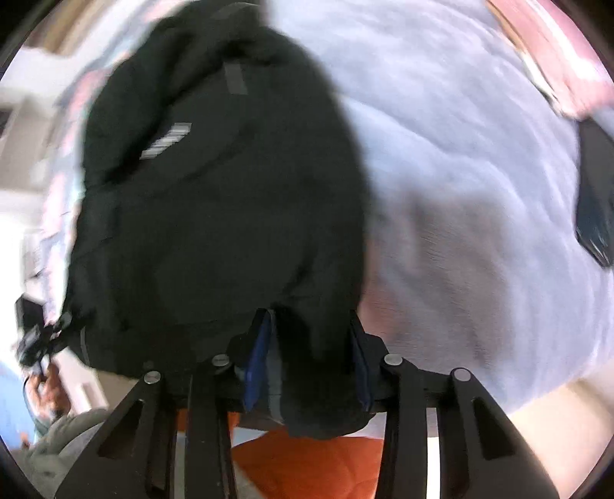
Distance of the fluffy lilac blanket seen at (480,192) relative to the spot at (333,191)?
4.2 inches

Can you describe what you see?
A dark garment is spread out beside a soft, pale greyish-lilac fabric, with my gripper's black fingers at the bottom of the view and another gripper at the left edge.

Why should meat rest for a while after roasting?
So it keeps its juices when cut

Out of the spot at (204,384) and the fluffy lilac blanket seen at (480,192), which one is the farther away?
the fluffy lilac blanket seen at (480,192)

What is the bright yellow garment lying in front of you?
It's black, not yellow.

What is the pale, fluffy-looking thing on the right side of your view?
A soft blanket or similar fabric

